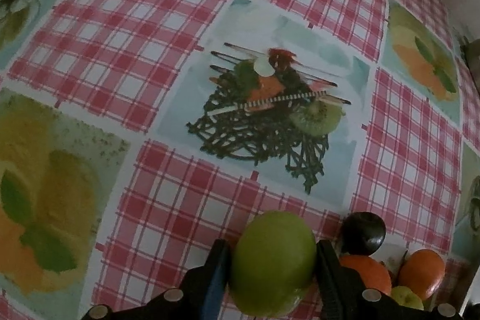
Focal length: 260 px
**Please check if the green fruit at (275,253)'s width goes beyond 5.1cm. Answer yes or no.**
No

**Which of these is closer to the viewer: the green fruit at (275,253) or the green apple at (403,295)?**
The green fruit

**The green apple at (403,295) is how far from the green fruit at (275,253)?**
8.8cm

